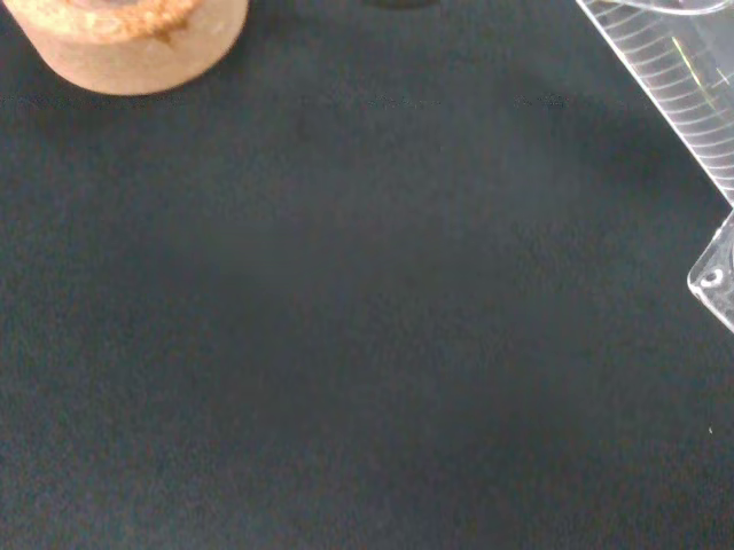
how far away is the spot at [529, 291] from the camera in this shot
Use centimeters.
The distance between the lens and the spot at [529, 291] is 22.2 centimeters.
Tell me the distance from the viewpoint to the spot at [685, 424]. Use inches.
The distance from the camera to the spot at [685, 424] is 8.2 inches.
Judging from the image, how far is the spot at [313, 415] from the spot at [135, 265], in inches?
Between the spot at [313, 415] and the spot at [135, 265], the distance is 2.9 inches.
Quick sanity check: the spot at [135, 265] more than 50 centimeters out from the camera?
no
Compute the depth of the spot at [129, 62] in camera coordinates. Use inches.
Looking through the camera, the spot at [129, 62] is about 9.0 inches away.
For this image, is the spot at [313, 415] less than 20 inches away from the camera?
yes
